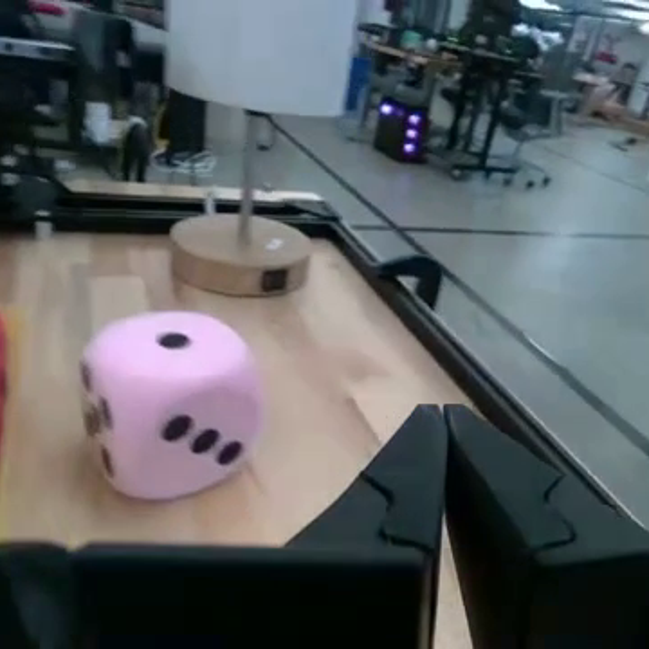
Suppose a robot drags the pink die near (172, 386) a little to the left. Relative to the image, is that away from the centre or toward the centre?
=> away from the centre
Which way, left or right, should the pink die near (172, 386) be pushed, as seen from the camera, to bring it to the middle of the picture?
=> right
